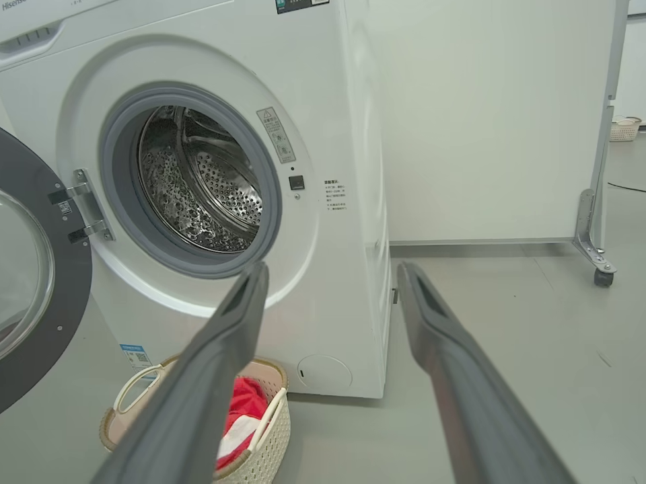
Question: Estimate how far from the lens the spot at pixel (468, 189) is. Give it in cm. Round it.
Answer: around 108 cm

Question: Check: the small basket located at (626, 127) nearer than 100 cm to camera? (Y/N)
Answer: N

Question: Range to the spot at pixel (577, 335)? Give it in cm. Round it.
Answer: around 78 cm

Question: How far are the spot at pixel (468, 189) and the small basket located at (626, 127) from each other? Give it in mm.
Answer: around 2456 mm

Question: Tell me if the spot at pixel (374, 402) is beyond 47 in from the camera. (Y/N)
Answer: N

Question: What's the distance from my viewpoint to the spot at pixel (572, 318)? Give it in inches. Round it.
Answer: around 33 in

